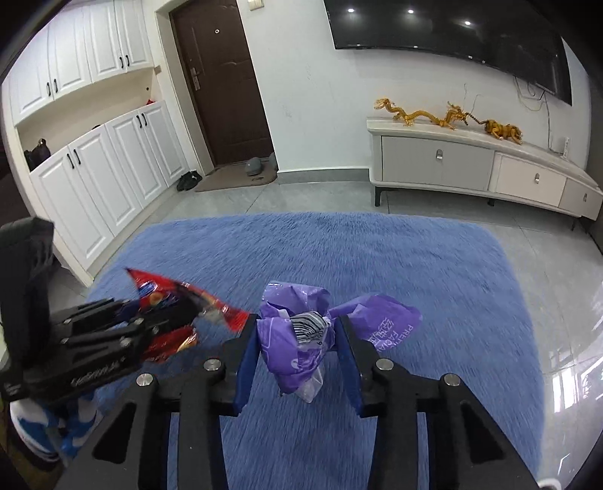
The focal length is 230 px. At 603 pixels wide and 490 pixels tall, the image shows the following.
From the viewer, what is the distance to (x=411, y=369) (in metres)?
0.133

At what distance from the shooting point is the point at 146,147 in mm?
1477

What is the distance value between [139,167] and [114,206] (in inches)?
15.79

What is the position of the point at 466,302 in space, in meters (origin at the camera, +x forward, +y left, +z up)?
(0.156, -0.142, -0.034)

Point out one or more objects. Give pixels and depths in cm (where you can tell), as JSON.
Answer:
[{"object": "creased purple plastic bag", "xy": [302, 339], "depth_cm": 11.0}, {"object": "floor tiles", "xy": [546, 301]}, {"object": "door", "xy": [222, 83], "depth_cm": 152.3}]

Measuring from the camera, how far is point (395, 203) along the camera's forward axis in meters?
1.107

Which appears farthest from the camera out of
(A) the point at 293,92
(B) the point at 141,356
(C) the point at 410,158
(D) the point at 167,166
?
(D) the point at 167,166

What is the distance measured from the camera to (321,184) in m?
1.398

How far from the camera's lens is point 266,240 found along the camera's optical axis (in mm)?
268

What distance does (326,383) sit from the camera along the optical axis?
141mm

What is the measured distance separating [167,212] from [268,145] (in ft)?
3.454

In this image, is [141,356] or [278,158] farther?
[278,158]

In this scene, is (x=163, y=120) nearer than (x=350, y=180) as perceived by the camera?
No

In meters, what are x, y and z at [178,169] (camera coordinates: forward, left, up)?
(1.888, 1.150, 0.894)

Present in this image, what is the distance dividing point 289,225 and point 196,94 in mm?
2273

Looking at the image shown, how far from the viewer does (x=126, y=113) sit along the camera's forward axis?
4.195ft

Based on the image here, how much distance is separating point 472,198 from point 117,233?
244.2 centimetres

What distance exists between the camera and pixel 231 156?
2065 millimetres
